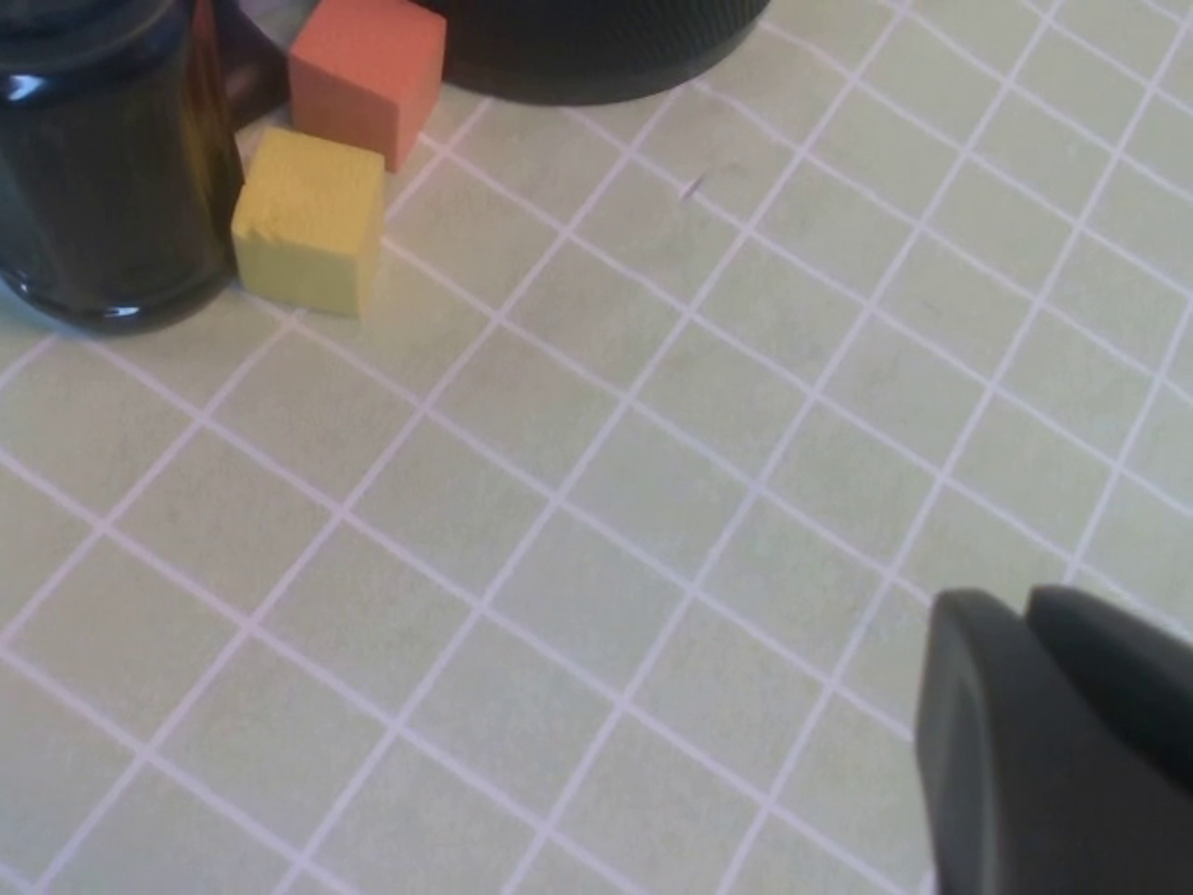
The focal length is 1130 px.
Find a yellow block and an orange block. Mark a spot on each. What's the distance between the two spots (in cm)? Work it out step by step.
Yellow block: at (308, 219), depth ≈ 32.0 cm
Orange block: at (368, 73), depth ≈ 34.1 cm
Gap in the image plane ≈ 5.0 cm
Depth gap = 34.1 - 32.0 = 2.1 cm
Total distance = √(gap in the image plane² + depth gap²) = √(5.0² + 2.1²) = 5.4 cm
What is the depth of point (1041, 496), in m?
0.38
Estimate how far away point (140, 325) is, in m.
0.33
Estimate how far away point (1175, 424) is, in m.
0.40
